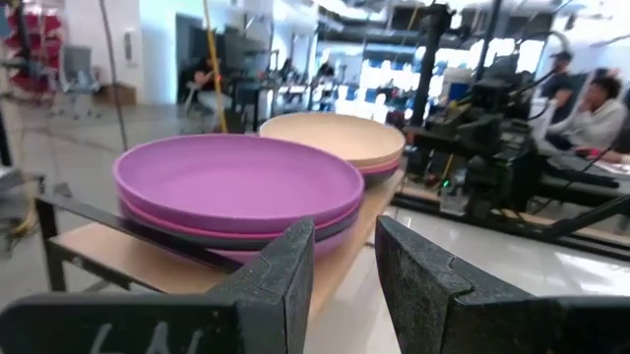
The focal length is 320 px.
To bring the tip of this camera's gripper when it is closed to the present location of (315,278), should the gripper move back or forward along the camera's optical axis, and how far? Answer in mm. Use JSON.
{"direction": "forward", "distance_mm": 121}

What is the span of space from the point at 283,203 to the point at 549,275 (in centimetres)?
51.7

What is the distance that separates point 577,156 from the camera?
45.14 inches

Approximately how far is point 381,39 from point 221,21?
2.403 meters

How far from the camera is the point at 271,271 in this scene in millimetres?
68

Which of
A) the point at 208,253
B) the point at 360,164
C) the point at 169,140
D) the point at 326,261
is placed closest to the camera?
the point at 208,253

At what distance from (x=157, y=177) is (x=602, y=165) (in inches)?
54.64

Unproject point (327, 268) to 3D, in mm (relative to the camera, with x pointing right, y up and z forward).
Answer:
(8, -68, 244)

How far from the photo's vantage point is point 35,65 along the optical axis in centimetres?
218.4

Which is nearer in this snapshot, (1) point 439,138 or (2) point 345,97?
(1) point 439,138

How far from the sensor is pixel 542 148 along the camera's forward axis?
95.5cm

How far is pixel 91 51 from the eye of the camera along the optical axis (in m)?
4.688

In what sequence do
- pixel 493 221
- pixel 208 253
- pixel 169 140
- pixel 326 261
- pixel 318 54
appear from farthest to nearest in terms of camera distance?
pixel 318 54 → pixel 493 221 → pixel 169 140 → pixel 326 261 → pixel 208 253

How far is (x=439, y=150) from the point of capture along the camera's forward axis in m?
1.055

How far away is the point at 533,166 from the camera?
957 millimetres

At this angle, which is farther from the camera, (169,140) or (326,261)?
(169,140)

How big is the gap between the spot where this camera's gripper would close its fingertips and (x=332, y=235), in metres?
0.121

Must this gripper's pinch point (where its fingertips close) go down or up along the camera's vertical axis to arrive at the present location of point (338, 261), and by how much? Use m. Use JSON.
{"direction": "down", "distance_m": 0.047}

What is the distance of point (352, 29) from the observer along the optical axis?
187.09 inches

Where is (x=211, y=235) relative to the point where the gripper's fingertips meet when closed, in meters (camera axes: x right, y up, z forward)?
(-0.074, -0.014, 0.081)

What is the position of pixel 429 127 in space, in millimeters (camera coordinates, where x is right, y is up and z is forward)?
(383, 179, 1086)

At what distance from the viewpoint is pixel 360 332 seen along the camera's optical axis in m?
0.386

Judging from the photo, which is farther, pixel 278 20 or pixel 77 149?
pixel 278 20

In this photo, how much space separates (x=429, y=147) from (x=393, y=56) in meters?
3.790

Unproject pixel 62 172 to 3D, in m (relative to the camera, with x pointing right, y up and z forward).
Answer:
(-2.205, 0.062, 2.723)

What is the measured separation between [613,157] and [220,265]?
158.9 cm

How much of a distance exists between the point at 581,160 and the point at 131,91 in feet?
18.754
